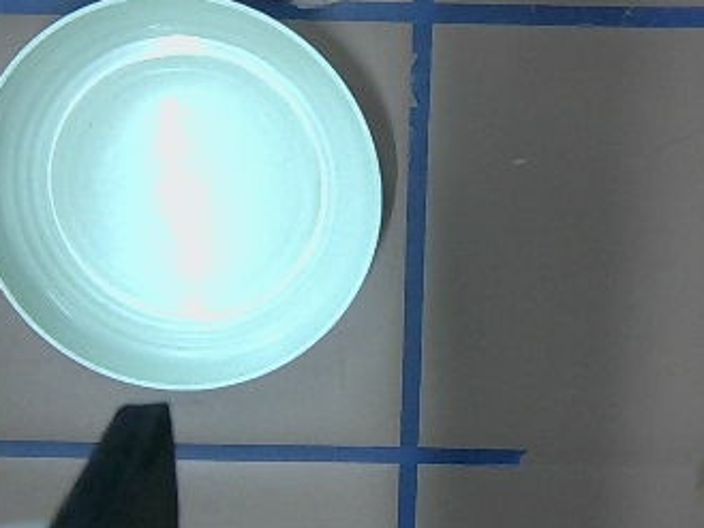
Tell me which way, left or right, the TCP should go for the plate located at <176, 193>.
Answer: left
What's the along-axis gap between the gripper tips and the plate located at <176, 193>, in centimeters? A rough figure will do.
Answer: 34 cm
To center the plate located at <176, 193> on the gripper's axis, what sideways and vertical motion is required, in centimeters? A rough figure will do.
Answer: left: 13 cm, down: 4 cm
